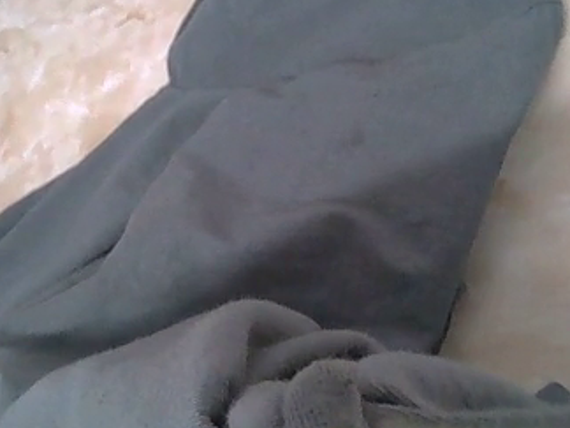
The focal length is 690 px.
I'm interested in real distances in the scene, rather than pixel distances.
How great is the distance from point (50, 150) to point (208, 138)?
166 mm

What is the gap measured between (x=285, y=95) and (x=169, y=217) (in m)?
0.090

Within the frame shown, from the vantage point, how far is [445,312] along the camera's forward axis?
28.4 centimetres

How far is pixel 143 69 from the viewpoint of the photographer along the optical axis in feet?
1.533

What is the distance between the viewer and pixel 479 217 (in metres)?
0.293

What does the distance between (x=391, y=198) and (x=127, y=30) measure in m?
0.274

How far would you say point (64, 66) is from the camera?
0.521 meters

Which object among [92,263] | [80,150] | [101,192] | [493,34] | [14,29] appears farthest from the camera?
[14,29]

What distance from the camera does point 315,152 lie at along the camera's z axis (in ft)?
1.118

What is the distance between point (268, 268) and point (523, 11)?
6.63 inches

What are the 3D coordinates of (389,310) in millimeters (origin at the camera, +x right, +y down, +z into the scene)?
(44, 41, 290)

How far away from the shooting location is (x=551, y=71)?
31.1 centimetres

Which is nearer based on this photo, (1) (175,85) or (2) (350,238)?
(2) (350,238)

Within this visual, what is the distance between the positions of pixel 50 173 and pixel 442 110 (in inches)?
11.13

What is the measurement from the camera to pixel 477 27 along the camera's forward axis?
13.08 inches

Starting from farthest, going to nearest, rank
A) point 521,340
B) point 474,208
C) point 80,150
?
1. point 80,150
2. point 474,208
3. point 521,340

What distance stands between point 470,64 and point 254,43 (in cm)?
13.3

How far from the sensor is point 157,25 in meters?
0.480

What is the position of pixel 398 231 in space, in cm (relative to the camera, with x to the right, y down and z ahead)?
(4.9, 0.8, 30.1)

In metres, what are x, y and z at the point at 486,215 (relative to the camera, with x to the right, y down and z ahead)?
(0.087, 0.001, 0.301)

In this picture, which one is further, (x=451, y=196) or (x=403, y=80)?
(x=403, y=80)

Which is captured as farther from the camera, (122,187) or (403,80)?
(122,187)

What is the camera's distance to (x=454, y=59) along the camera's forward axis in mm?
331
